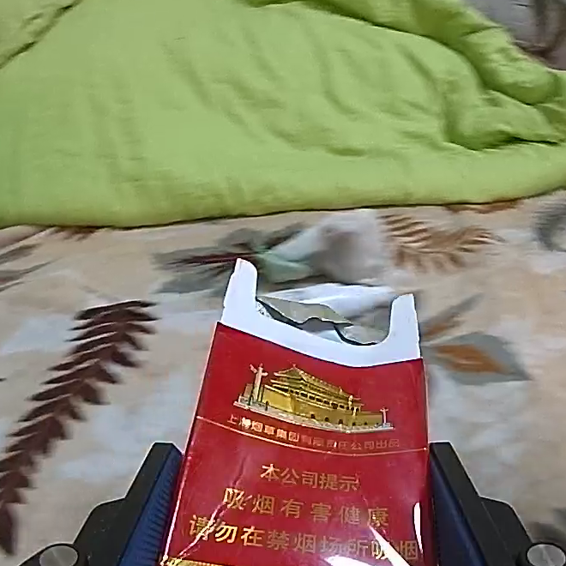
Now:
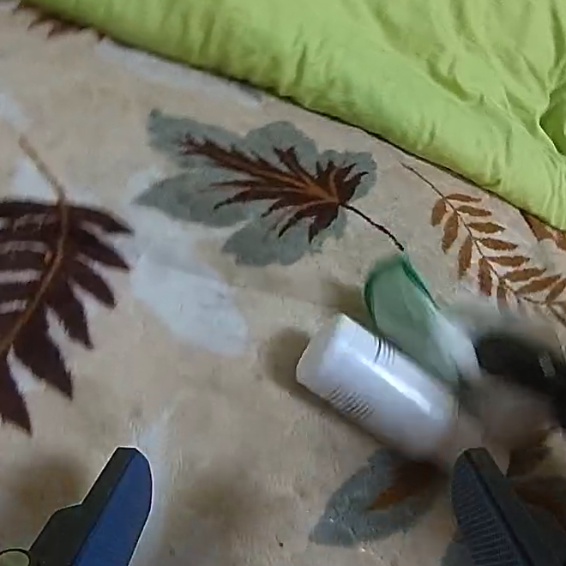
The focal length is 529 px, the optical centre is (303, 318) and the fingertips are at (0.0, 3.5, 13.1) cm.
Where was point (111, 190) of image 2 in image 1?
[140, 292]
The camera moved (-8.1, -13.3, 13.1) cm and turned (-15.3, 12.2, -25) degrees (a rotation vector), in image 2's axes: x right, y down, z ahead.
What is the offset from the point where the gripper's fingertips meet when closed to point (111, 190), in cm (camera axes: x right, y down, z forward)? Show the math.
Same point in image 1: (140, 292)
Lens distortion: noticeable, but triangulation still works here
Without the rotation = (140, 292) rotated by (15.3, -12.2, 25) degrees = (57, 32)
Disparity in y = 32 - 190 = -158 px
Pixels from centre = 32 - 318 = -286 px
Depth = (focal length × move down - pixels from centre × move ahead) / disparity = (529 × (-13.3) - (-286) × 13.1) / (-158) = (-7035.7 - (-3746.6)) / (-158) = -3289.1 / (-158) = 20.8 cm
Right of the camera ≈ -8.1 cm
Down from the camera ≈ -5.4 cm
Offset = (right, down, depth) - fingertips = (-8.1, -5.4, 20.8) - (0.0, 3.5, 13.1) = (-8.1, -8.9, 7.7) cm
Between the fingers? no
